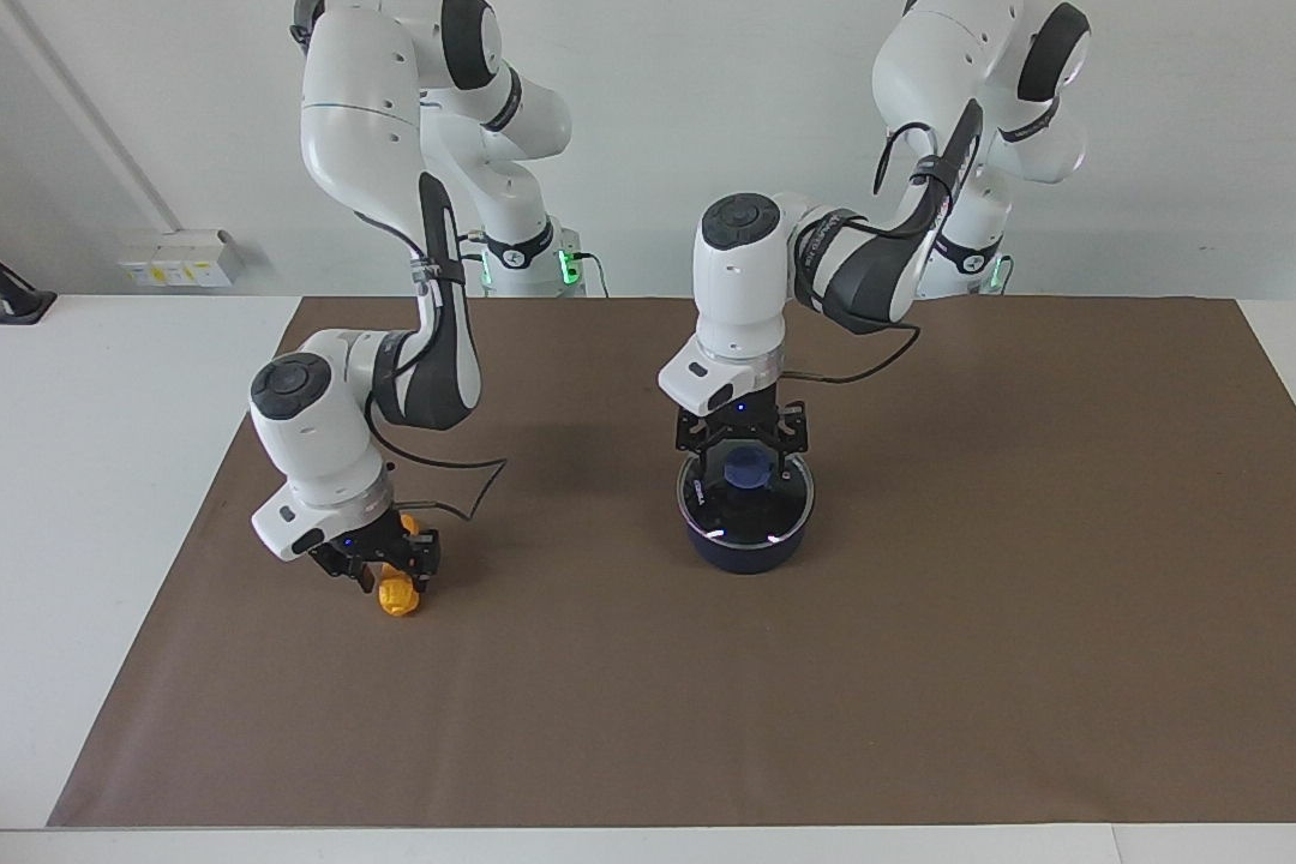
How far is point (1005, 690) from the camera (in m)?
0.86
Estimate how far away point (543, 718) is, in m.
0.84
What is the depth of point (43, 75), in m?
1.53
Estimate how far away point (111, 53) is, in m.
1.51
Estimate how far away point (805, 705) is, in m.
0.85
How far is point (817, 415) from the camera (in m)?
1.10
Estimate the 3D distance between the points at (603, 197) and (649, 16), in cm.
46.1
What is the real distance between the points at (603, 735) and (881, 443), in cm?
54.5
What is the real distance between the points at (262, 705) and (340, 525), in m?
0.28
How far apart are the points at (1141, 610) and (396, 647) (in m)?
0.92
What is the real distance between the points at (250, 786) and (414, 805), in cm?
18.1
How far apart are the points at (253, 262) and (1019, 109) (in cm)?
190.8
